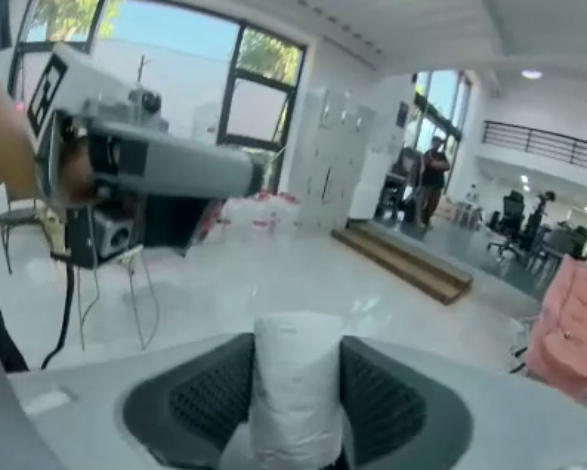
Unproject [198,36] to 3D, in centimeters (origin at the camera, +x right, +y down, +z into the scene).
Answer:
(-118.0, -241.4, 203.5)

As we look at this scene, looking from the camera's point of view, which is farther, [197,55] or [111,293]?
[197,55]

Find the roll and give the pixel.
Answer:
(297, 398)

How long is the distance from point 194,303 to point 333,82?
3290mm

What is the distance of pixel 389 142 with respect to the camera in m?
3.892

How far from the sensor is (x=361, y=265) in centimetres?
244.0

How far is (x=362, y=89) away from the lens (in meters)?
3.122

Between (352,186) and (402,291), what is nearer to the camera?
(402,291)

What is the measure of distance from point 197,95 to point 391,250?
124.79 inches

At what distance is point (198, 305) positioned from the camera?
53.80 inches

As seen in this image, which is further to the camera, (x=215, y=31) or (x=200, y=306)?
(x=215, y=31)

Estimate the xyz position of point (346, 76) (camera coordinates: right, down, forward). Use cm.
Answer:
(80.3, -241.2, 287.4)

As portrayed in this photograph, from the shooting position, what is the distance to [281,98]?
9.356 feet

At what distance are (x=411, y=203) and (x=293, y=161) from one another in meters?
2.993

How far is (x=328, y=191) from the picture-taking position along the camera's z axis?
2.971m

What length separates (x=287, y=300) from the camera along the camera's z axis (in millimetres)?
1614

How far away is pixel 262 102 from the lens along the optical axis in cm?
275.1

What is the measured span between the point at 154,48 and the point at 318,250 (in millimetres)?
3148
